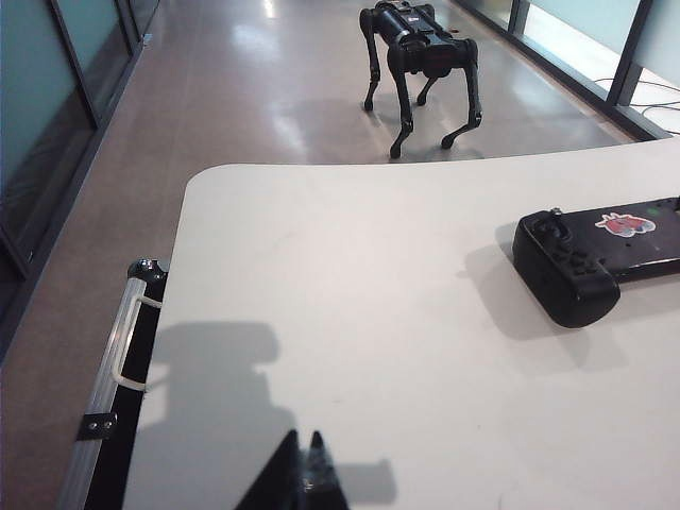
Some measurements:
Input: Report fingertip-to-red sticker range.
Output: ~0.42m
